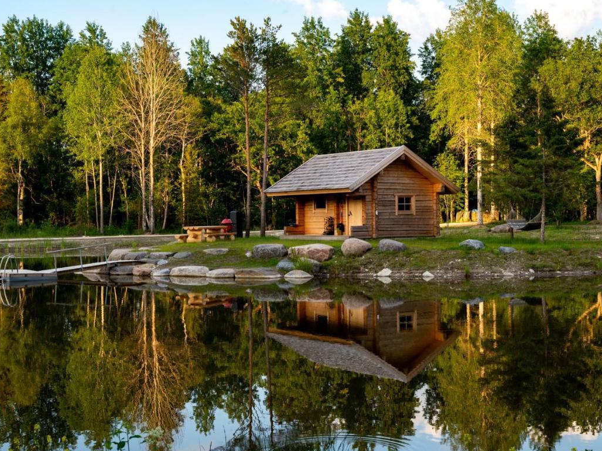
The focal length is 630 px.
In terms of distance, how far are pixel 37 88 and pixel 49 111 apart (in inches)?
206

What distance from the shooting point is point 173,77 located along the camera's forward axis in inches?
1609

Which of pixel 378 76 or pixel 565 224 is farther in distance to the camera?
pixel 378 76

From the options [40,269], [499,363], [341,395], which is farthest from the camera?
[40,269]

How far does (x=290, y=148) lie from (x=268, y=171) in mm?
2523

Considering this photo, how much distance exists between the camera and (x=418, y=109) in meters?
53.1

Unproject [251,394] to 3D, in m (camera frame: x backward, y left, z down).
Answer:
(-8.53, 0.67, 2.30)

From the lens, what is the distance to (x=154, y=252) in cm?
2677

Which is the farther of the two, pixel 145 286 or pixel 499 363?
pixel 145 286

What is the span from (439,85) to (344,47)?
577 inches

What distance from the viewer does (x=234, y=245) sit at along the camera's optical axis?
26.7m

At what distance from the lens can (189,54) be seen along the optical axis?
5356 centimetres

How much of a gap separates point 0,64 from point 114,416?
53.4 metres

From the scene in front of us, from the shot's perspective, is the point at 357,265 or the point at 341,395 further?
the point at 357,265

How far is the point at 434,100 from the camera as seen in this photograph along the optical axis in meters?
42.2

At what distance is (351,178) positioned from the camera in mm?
28387

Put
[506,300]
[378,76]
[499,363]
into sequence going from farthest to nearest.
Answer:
[378,76], [506,300], [499,363]

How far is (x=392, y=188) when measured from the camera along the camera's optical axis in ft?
98.7

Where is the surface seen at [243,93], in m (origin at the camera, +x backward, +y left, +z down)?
(-33.11, 3.03, -6.99)

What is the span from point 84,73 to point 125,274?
23.0m

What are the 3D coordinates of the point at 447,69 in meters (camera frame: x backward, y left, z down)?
(-41.12, -9.48, -10.16)

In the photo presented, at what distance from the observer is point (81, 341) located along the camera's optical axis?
11.9 meters

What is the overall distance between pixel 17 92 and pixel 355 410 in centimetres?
4257
